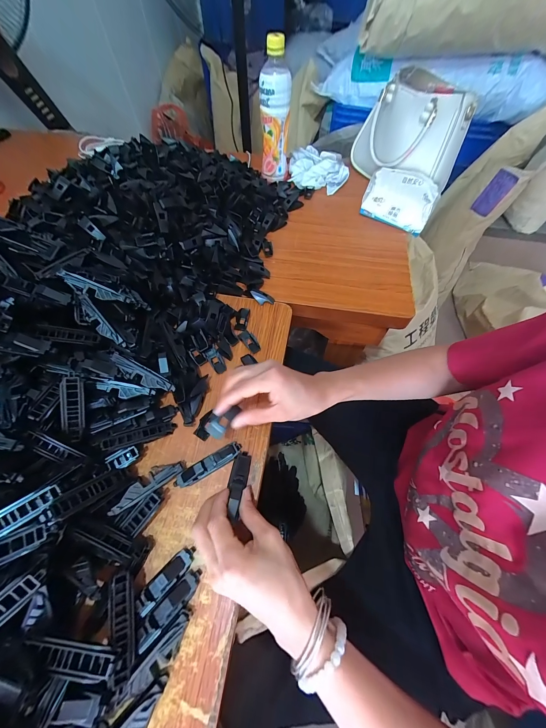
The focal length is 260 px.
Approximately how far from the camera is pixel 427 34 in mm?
636

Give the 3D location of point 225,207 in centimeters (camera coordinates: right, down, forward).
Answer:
(-8.8, -29.1, 48.5)

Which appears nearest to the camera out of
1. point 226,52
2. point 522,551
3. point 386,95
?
point 522,551

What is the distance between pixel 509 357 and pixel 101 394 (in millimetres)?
422

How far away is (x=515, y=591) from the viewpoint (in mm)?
190

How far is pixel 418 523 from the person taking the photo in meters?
0.281

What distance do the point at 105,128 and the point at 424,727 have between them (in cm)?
187.5

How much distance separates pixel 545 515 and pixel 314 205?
61.2cm

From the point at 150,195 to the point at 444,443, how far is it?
20.85 inches

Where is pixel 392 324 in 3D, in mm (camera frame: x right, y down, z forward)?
(200, -67, 438)

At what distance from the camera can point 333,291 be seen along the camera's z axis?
1.467ft

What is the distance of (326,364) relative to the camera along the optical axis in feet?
1.794

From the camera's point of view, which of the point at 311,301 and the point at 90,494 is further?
the point at 311,301

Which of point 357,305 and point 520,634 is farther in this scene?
point 357,305

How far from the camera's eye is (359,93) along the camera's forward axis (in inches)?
31.46

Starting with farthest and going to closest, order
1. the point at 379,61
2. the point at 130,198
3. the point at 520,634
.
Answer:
1. the point at 379,61
2. the point at 130,198
3. the point at 520,634

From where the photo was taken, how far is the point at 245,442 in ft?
1.078

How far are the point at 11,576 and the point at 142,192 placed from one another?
0.482 metres

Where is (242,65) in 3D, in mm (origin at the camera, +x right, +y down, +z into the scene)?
(-107, -1041, 909)

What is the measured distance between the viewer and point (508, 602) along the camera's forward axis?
0.189 meters

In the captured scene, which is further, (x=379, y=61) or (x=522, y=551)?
(x=379, y=61)

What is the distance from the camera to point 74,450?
0.899 ft

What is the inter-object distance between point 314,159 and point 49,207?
0.534 metres
